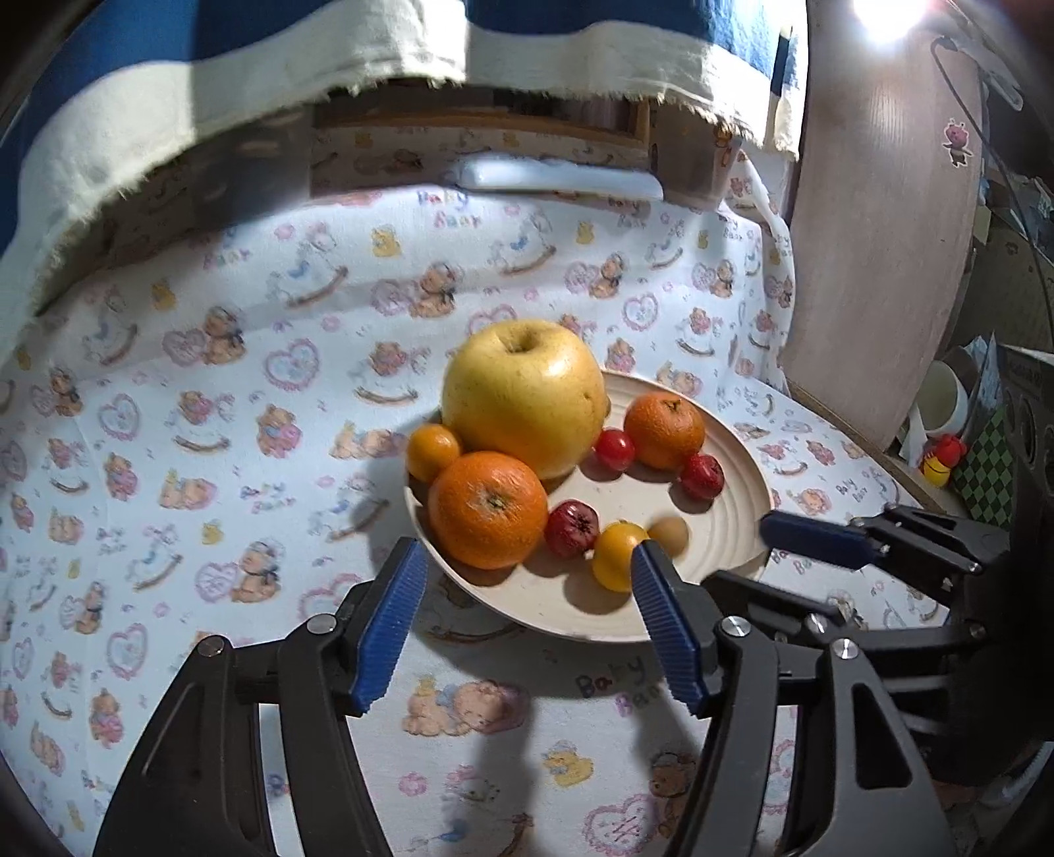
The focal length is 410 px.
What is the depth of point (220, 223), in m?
0.15
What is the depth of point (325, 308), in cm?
20.2
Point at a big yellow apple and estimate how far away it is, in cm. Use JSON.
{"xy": [524, 396], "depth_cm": 17.4}
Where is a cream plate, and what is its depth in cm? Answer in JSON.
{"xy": [719, 528], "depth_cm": 20.1}
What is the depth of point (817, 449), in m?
0.29
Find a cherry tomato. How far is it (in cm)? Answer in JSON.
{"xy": [614, 450], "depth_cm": 21.9}
